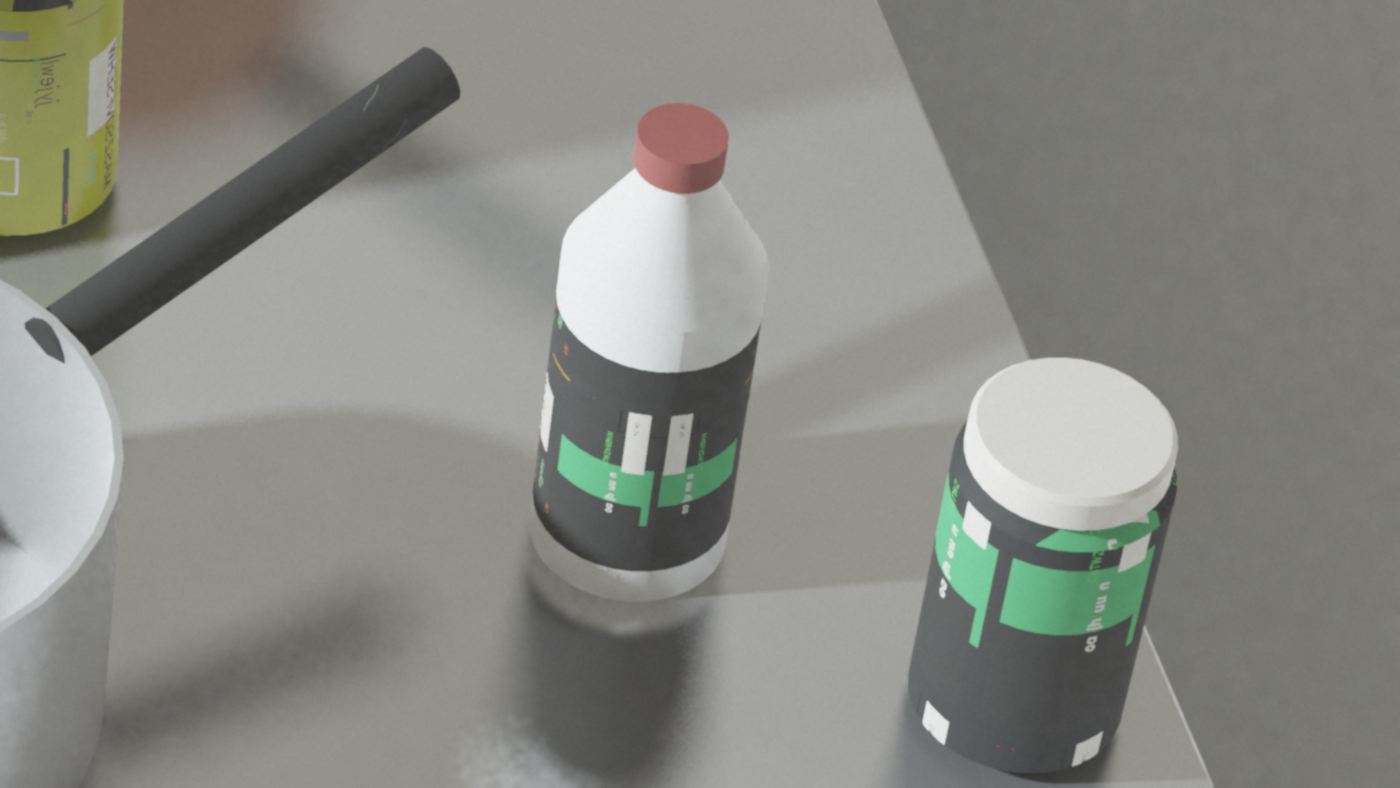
Input: distance camera the bottle at column 650, row 370
(in metres)
Output: about 1.66 meters
Input: Where along the depth axis is the point at column 1109, row 474, counting from the camera (metres)?
Output: about 1.62 meters
Input: what depth is the jar at column 1043, row 565 at
(in metres)
Output: about 1.63 meters
Input: Checking: how far is the point at column 573, row 425 from the jar at column 1043, row 565 (metres)?
Output: about 0.17 meters
Input: Estimate the camera's range to the point at column 401, row 98. (in metres)
Output: about 1.70 meters
Input: From the bottle at column 650, row 370, how far is the point at column 1134, row 187 (metres)?
Output: about 0.84 meters
